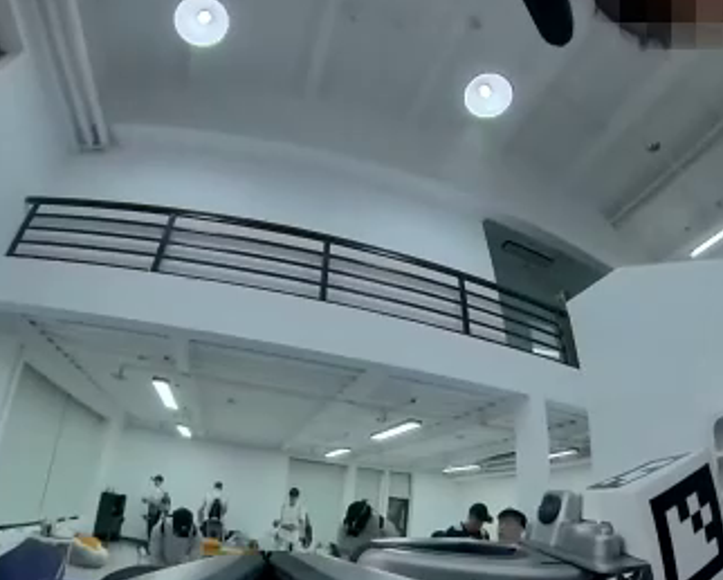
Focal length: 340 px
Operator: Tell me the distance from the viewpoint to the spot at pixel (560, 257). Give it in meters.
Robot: 7.754
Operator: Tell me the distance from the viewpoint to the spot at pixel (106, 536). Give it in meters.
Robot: 4.998
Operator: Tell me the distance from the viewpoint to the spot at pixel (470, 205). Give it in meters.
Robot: 5.582
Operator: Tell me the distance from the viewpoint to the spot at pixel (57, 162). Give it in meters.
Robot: 3.399
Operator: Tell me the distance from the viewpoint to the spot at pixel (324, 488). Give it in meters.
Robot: 7.729
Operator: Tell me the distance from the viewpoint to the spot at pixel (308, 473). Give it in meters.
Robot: 7.792
